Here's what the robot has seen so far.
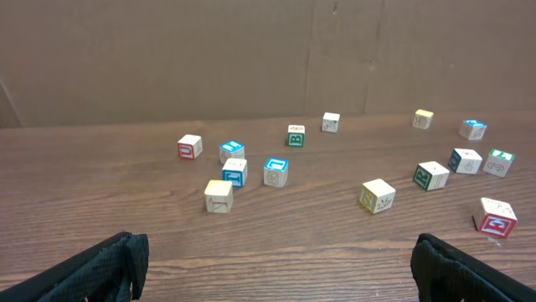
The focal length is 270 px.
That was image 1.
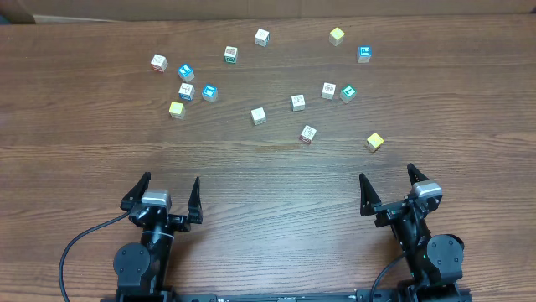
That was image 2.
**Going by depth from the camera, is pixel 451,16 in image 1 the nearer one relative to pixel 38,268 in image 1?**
no

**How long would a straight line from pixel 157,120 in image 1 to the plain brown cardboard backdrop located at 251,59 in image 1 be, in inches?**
10.4 inches

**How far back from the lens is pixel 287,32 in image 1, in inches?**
21.9 inches

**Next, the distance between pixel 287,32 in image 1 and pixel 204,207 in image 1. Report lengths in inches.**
15.6 inches

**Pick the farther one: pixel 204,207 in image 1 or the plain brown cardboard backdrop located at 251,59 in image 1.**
the plain brown cardboard backdrop located at 251,59 in image 1

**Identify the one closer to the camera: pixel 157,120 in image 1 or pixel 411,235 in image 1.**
pixel 411,235 in image 1

